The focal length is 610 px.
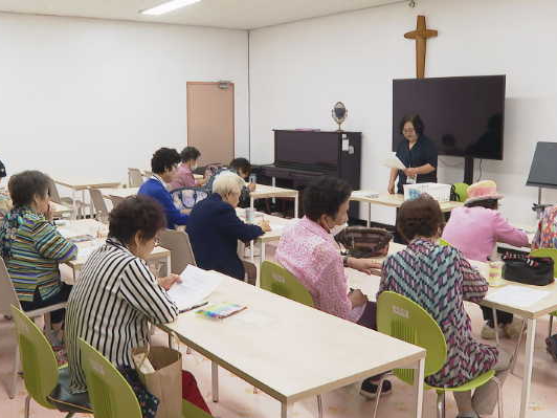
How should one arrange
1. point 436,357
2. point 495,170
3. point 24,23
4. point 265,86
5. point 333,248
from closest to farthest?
point 436,357, point 333,248, point 495,170, point 24,23, point 265,86

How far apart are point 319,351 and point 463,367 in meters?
0.78

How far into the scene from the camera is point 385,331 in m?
2.58

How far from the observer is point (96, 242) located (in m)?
3.95

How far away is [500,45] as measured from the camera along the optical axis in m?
6.22

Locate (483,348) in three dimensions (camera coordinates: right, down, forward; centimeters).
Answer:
(86, 59, 257)

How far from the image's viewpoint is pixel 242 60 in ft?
33.0

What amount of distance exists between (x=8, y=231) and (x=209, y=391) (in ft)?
4.62

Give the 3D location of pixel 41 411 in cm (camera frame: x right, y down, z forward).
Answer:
(-123, 105, 315)

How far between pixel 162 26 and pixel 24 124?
252 cm

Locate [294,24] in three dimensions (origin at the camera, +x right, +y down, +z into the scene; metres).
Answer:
(0.24, -2.72, 8.97)

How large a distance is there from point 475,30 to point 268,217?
3.27 meters

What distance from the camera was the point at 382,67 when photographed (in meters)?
7.58

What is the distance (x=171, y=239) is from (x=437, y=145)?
3.86 meters

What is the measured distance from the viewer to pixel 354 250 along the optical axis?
3.51 m

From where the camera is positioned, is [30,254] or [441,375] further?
[30,254]

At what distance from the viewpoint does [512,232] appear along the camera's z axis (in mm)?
3796

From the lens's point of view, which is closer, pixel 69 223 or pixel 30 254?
pixel 30 254

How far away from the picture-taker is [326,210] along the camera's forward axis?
295cm

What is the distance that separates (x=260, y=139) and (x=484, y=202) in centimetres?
648

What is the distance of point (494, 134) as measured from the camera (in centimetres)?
611

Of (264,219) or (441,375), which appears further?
(264,219)

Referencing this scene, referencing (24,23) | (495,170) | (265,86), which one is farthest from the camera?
(265,86)
